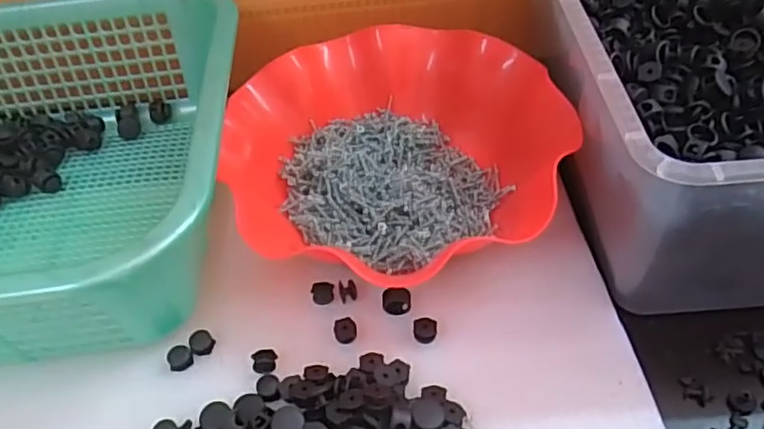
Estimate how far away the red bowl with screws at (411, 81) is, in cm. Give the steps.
Opposite edges: (219, 147), (580, 147)
Physical size ~ 24.0 cm
Size in the image = 580 - 219 = 361 px
Focal length ~ 620 px
Depth = focal length * physical size / size in the image = 620 * 24.0 / 361 = 41.2 cm
